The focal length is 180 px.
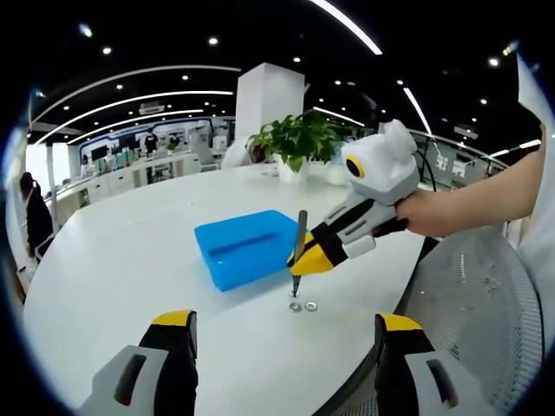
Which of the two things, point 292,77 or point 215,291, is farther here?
point 292,77

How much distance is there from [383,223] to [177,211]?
1.773 feet

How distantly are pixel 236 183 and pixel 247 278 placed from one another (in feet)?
2.00

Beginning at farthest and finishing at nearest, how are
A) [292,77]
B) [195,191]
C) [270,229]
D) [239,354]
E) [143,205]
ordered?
[292,77] > [195,191] > [143,205] > [270,229] > [239,354]

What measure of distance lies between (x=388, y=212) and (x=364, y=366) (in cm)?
16.9

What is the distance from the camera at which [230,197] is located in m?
0.61

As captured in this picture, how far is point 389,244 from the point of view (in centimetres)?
37.1

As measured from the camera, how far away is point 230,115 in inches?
169.64

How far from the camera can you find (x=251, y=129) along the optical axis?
9.240 feet

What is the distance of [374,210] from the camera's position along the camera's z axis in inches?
7.05

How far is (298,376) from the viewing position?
0.14m

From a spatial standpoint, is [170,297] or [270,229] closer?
[170,297]

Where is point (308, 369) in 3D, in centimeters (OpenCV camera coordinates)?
(2.2, 14.8, 14.4)

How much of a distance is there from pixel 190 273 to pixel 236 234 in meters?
0.11

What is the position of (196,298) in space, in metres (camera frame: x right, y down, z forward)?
(-0.127, 0.102, 0.219)

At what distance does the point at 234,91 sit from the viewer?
3.57 m

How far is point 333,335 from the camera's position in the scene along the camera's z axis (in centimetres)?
18.2
